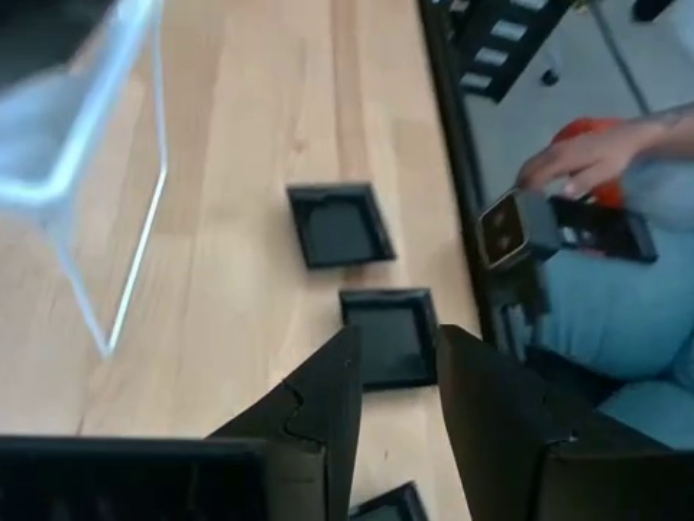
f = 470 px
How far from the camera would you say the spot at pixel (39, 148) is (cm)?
12.2 centimetres
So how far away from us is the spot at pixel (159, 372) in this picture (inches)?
9.6 inches
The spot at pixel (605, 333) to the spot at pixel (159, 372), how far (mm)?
571 millimetres
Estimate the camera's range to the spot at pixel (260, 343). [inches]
10.6 inches
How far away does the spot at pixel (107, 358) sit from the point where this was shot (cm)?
24.0 centimetres
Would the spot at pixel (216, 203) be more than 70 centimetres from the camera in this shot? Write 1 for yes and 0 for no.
0
